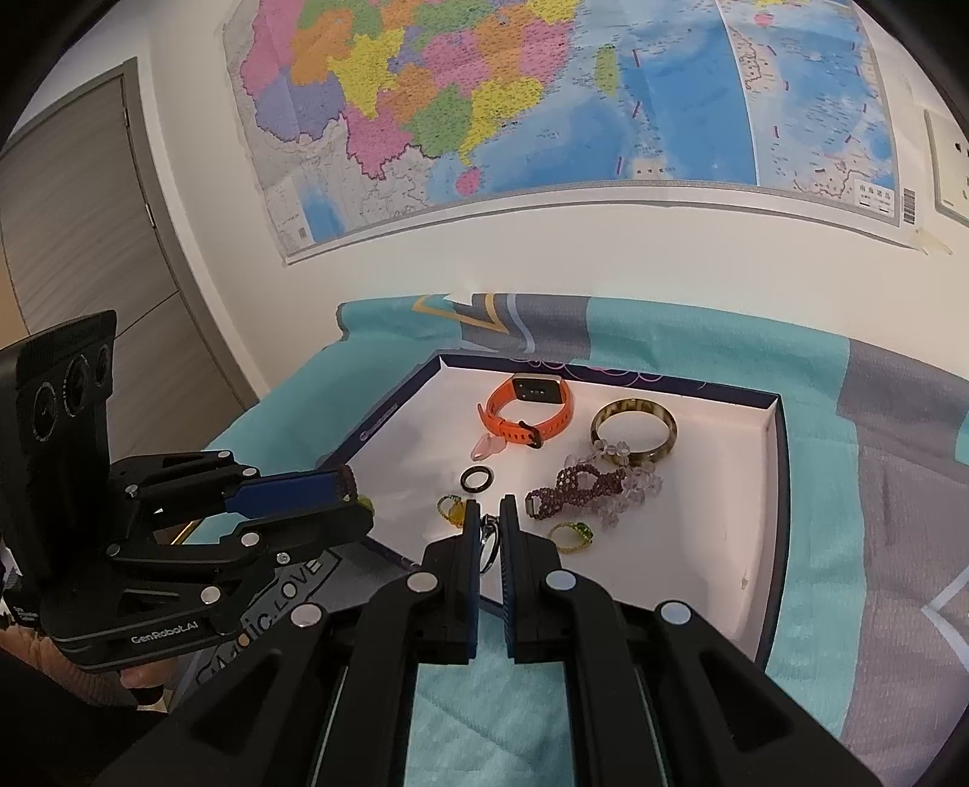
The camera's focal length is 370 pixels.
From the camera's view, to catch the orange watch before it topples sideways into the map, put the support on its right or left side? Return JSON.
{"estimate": "left"}
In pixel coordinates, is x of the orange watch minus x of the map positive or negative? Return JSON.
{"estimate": "positive"}
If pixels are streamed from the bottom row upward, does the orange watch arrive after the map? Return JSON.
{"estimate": "no"}
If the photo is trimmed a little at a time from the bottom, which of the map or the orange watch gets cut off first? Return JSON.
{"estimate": "the orange watch"}
